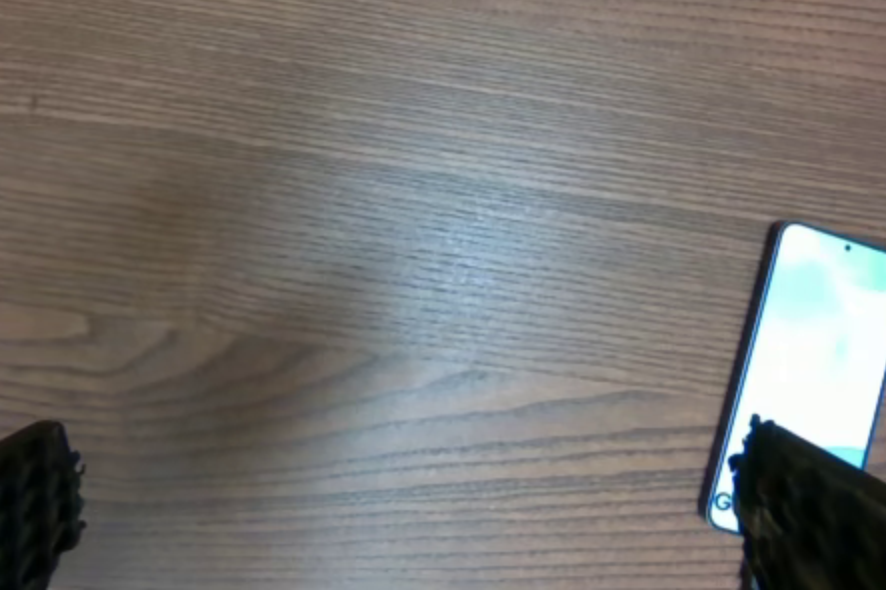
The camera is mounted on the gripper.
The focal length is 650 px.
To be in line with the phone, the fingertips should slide 22 cm to the right.
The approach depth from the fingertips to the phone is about 20 cm.
